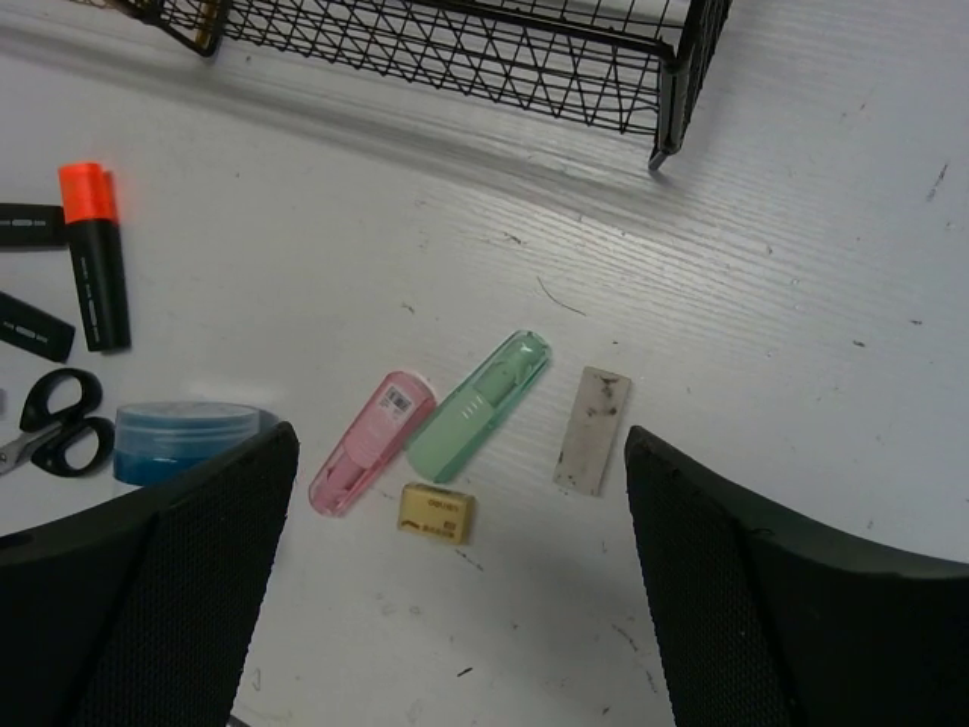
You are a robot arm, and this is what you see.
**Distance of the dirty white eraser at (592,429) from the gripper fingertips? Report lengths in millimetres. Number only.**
130

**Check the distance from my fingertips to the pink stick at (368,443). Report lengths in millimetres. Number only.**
146

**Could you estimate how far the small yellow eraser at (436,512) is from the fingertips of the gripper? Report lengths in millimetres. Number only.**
139

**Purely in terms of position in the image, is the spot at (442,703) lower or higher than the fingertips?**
lower

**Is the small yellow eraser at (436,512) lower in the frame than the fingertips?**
yes

